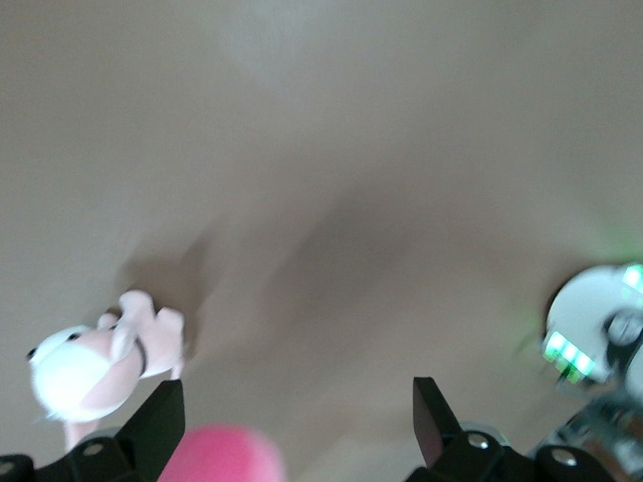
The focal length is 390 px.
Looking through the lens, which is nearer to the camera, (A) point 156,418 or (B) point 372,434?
(A) point 156,418

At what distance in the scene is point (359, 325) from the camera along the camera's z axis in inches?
24.39

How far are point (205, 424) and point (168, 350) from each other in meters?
0.210

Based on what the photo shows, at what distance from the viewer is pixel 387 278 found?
1.945ft

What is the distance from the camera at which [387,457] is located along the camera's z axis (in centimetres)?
73.6

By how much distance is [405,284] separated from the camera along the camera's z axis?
1.971 feet

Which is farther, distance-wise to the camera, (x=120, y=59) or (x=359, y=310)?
(x=359, y=310)

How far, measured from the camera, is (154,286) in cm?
55.8

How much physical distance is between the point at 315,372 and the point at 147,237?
33.9 cm

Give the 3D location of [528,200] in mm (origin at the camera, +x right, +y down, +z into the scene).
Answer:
(302, -62, 570)

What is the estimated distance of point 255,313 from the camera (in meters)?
0.592

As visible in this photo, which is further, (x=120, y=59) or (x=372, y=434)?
(x=372, y=434)

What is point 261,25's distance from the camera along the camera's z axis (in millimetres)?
451

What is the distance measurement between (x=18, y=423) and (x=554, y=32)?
3.181ft

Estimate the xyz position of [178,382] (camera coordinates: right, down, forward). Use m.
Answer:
(-0.055, 0.053, 0.147)

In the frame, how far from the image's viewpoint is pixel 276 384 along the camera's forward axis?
2.117 ft

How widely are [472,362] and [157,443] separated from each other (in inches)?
25.38
